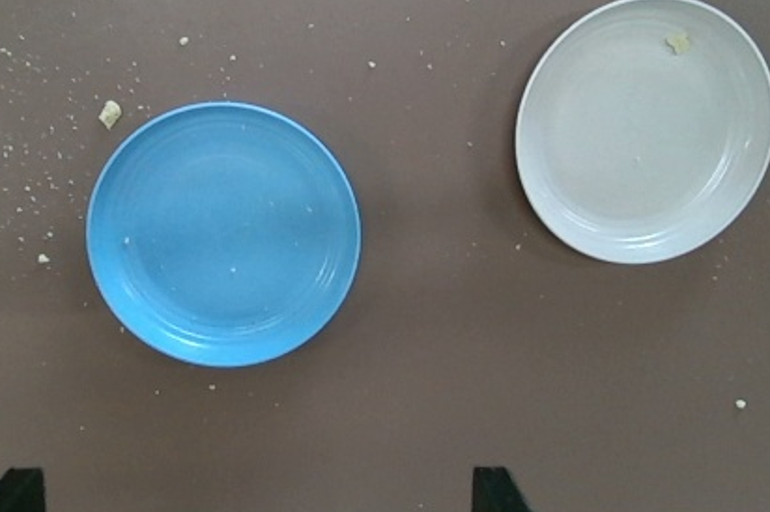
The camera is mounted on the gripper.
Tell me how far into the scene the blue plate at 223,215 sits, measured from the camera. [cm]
~54.2 centimetres.

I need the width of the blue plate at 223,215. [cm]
~19.8 centimetres.

